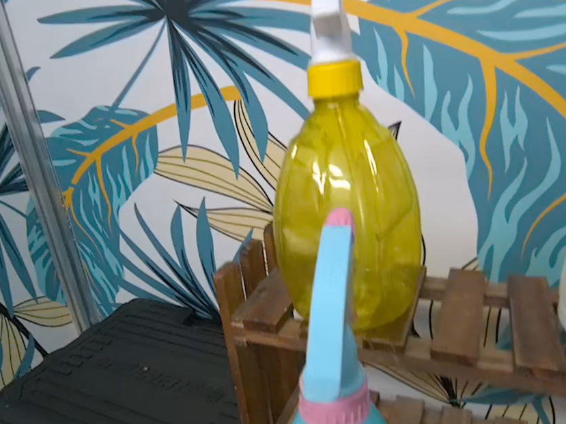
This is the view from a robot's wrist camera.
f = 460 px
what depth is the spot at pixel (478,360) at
Approx. 245 millimetres.
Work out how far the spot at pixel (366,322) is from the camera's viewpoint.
Approx. 265 millimetres.
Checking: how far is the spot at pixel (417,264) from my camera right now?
Approx. 276 millimetres.
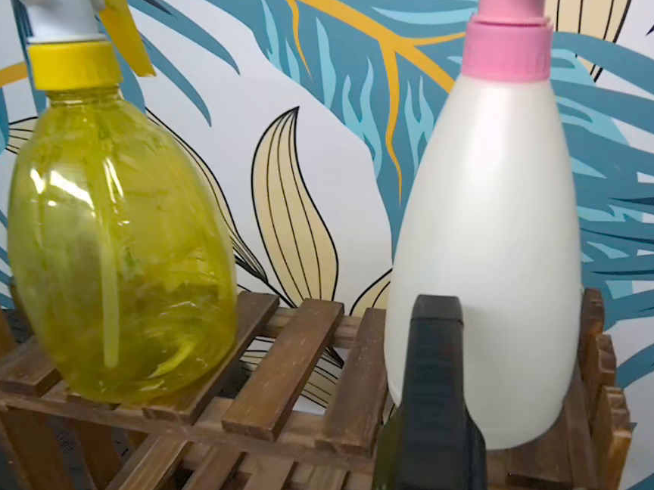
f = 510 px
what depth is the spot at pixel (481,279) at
Approx. 177 millimetres.
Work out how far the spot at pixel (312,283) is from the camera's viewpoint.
Approx. 535 millimetres.
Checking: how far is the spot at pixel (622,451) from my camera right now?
Approx. 170 millimetres.
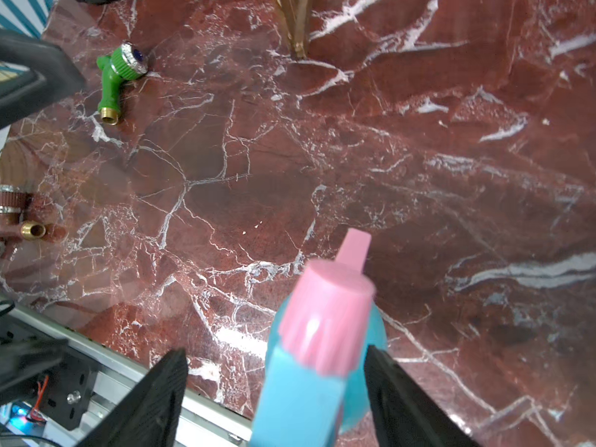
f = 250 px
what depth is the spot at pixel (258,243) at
Approx. 266 millimetres.
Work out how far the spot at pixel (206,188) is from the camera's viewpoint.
Approx. 290 millimetres.
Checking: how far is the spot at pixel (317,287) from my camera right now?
Approx. 45 millimetres.
